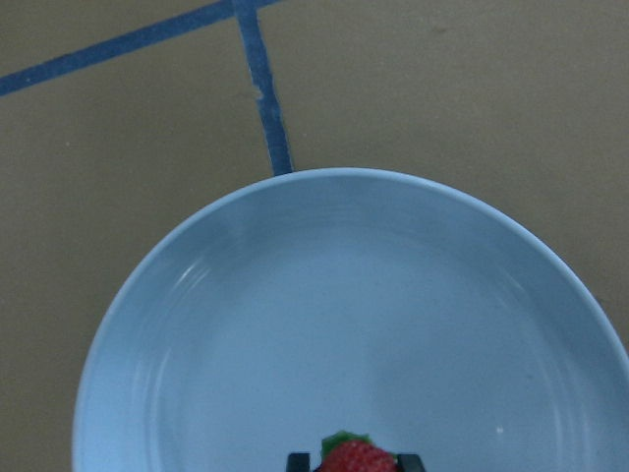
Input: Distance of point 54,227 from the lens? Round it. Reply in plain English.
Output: In camera coordinates, point 54,227 has a depth of 21 cm.
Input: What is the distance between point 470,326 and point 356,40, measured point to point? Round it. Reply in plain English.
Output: The distance of point 470,326 from point 356,40 is about 13 cm.
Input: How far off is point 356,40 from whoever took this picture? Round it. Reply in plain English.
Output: Seen from the camera, point 356,40 lies at a depth of 20 cm.
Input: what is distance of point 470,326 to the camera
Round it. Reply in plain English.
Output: Seen from the camera, point 470,326 lies at a depth of 17 cm.
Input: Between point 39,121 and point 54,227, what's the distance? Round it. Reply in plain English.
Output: distance from point 39,121 to point 54,227 is roughly 5 cm
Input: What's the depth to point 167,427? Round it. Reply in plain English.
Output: The distance between the lens and point 167,427 is 19 cm.
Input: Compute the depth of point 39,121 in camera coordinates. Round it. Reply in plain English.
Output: From the viewpoint of this photo, point 39,121 is 22 cm away.
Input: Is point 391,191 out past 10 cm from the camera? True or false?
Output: True.
